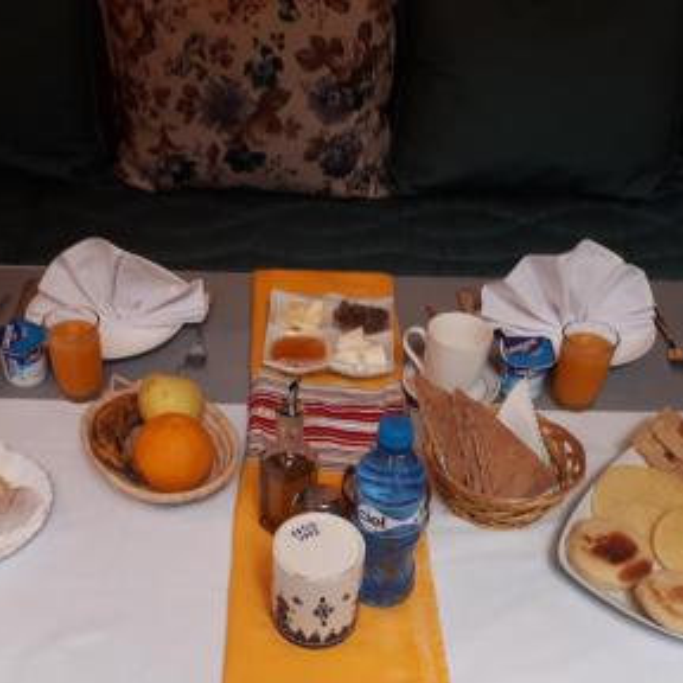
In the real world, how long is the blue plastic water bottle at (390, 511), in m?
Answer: 0.22 metres
